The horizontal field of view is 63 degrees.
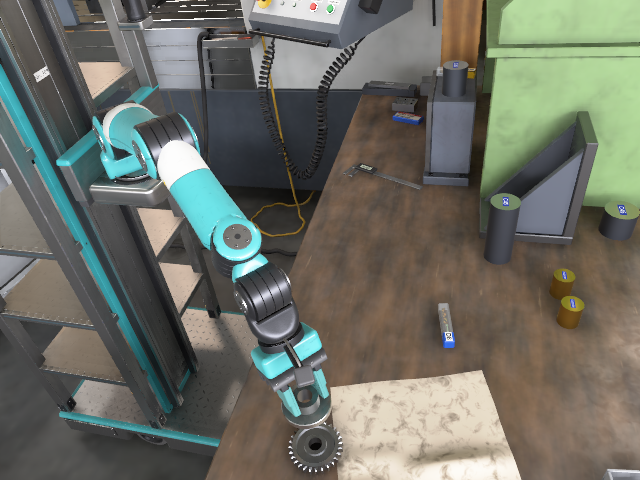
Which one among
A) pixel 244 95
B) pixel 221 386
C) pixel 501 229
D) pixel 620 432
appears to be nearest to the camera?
pixel 620 432

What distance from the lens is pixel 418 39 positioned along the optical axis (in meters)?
2.147

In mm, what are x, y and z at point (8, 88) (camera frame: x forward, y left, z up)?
(1029, 618, 301)

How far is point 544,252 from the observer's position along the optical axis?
3.813 feet

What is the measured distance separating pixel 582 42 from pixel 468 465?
0.851 metres

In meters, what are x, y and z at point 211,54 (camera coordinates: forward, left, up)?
(2.405, 0.503, 0.860)

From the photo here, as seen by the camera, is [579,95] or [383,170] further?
[383,170]

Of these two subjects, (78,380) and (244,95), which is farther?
(244,95)

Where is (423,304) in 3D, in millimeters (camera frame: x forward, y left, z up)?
(1079, -215, -134)

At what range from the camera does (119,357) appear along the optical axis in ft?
4.839

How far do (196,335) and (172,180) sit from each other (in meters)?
1.332

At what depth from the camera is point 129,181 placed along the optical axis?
1.177 meters

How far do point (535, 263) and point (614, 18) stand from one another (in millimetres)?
512

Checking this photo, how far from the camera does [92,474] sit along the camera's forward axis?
5.808ft

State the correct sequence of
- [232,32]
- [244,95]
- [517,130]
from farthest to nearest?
[244,95], [232,32], [517,130]

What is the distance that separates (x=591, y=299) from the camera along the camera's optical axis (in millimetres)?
1044

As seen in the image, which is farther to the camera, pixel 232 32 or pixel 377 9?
pixel 232 32

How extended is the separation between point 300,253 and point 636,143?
790 millimetres

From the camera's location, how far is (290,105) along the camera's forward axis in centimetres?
248.4

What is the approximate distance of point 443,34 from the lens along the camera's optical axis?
5.068 feet

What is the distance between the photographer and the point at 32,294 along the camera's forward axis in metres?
1.525

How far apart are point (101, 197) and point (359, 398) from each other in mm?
734

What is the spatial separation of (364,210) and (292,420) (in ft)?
2.215
